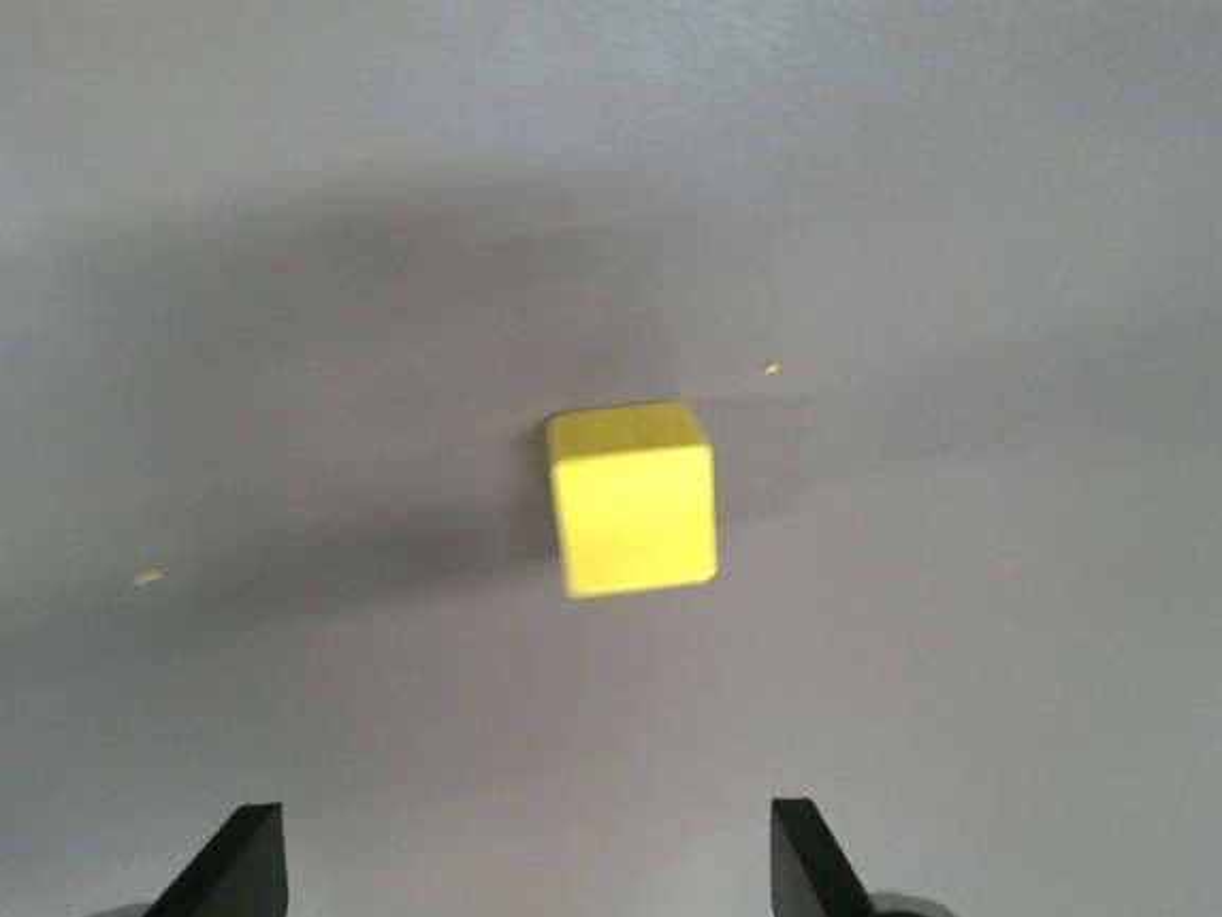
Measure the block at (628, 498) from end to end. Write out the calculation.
Physical size ≈ 5.0 cm
Edges: (554, 507), (715, 489)
Apparent size = √((715 - 554)² + (507 - 489)²) = 162 px
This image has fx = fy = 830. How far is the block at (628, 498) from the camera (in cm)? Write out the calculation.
Depth = focal length · physical size / apparent size = 830 · 5.0 / 162 = 25.6 cm
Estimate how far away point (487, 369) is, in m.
0.29
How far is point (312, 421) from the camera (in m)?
0.29
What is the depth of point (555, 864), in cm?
39.2
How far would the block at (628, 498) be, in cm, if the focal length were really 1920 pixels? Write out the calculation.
Depth = focal length · physical size / apparent size = 1920 · 5.0 / 162 = 59.3 cm
